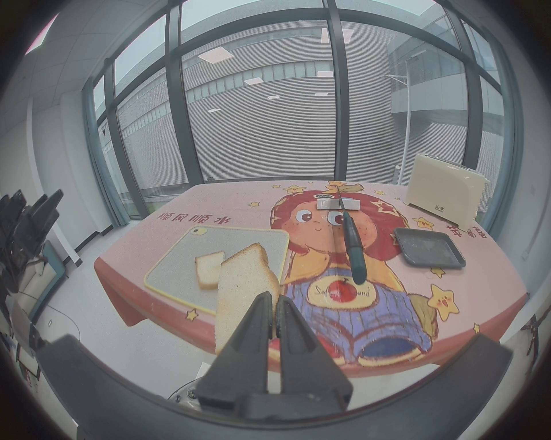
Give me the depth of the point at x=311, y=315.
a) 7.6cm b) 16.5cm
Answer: b) 16.5cm
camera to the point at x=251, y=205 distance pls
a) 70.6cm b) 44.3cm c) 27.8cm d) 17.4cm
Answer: b) 44.3cm
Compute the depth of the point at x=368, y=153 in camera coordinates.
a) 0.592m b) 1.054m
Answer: b) 1.054m
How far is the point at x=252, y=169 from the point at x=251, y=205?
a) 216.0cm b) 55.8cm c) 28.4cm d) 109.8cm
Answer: d) 109.8cm
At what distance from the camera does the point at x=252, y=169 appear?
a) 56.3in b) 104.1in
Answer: a) 56.3in
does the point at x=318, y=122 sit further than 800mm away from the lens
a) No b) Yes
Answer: b) Yes
